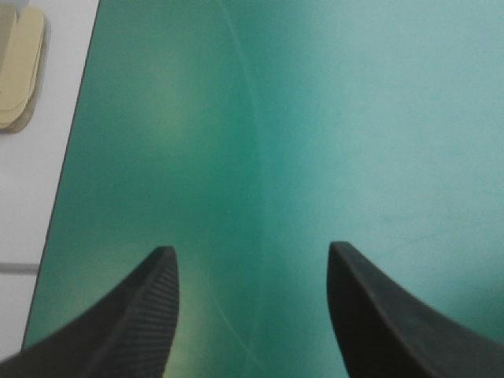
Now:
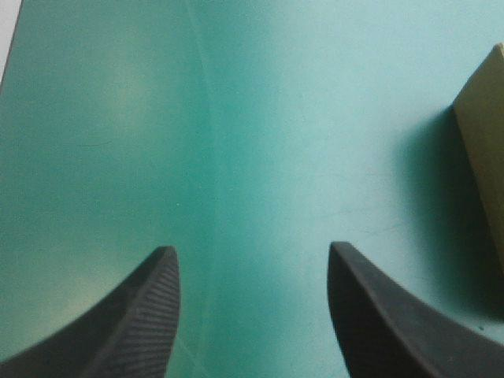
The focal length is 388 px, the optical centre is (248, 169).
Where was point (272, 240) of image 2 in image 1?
[315, 244]
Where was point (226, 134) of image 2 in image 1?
[271, 145]
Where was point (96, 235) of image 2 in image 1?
[158, 237]
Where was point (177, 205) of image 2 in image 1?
[228, 210]
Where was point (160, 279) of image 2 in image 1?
on the gripper
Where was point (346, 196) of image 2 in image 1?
[385, 203]
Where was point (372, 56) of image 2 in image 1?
[410, 69]
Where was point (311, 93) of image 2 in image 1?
[351, 106]
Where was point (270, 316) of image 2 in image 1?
[315, 314]
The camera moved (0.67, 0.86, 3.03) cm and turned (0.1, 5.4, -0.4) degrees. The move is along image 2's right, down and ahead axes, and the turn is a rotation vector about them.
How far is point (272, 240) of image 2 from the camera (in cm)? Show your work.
Same point in image 1: (315, 244)
Lens distortion: small
Corrected for the turn = (315, 244) rotated by (-0.1, -5.4, 0.4) degrees = (277, 244)
Parallax in x = 277 - 272 = 5 px, too small to triangulate
Depth by eye ≈ 30.1 cm
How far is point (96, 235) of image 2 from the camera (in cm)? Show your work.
Same point in image 1: (158, 237)
Lens distortion: small
Corrected for the turn = (158, 237) rotated by (-0.1, -5.4, 0.4) degrees = (118, 239)
Parallax in x = 118 - 96 = 22 px
Pixels from centre = 118 - 248 = -130 px
Depth = (focal length × move right - pixels from centre × move ahead) / parallax = (388 × 0.67 - (-130) × 3.03) / 22 = (259.96 - (-393.9)) / 22 = 653.86 / 22 = 29.7 cm
